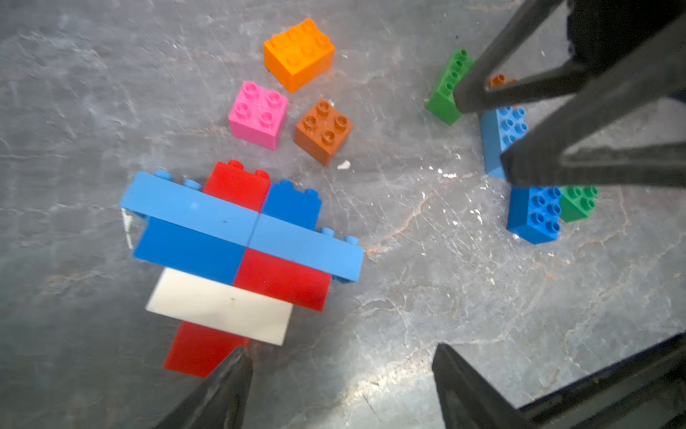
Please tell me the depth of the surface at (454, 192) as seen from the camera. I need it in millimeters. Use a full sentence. Along the camera's viewing axis, the surface at (454, 192) is 211 millimeters out.
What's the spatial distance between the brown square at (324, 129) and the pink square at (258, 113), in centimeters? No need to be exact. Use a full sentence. In the real scene, the brown square at (324, 129) and the pink square at (258, 113) are separated by 5 centimeters, point to point.
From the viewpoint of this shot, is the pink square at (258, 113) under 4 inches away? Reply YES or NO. NO
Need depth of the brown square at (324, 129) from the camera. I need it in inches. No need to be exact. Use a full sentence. The z-distance from the camera to the brown square at (324, 129) is 7 inches.
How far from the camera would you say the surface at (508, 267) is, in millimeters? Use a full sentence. Measured from the camera, the surface at (508, 267) is 204 millimeters away.
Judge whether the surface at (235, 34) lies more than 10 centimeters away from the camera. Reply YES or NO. YES
